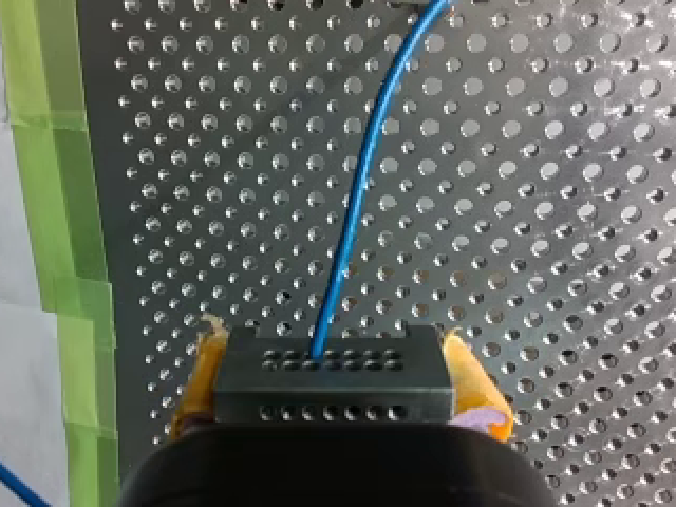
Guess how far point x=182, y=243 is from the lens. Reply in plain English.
It's about 37.4 centimetres away.

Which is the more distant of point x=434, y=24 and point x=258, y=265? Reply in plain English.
Looks like point x=258, y=265.

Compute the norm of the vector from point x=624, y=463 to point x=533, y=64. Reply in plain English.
That's roughly 22.5 centimetres.

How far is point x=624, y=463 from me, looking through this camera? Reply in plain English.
It's about 36.0 centimetres away.

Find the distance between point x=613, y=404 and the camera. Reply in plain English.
Somewhere near 35.0 centimetres.

